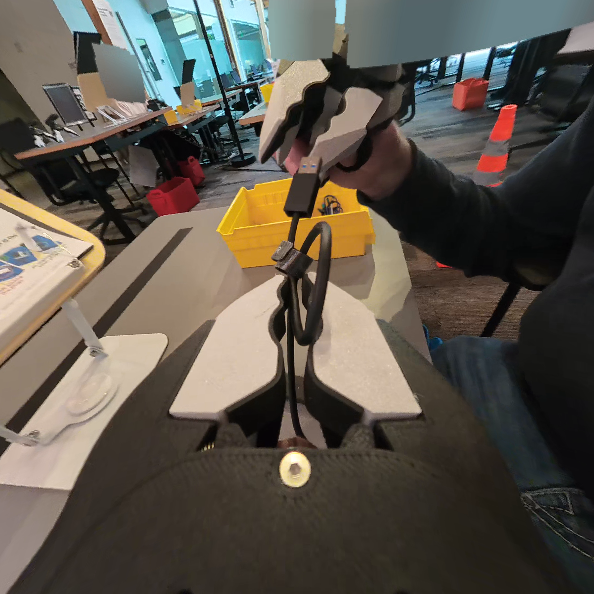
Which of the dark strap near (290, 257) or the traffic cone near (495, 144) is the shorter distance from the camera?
dark strap

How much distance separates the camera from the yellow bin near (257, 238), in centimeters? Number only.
48.0

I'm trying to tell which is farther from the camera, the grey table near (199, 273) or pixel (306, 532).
grey table near (199, 273)

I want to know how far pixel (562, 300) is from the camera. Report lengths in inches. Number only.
9.4

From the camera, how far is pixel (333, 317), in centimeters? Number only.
9.5

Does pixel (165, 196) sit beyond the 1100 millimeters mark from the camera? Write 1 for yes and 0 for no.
1

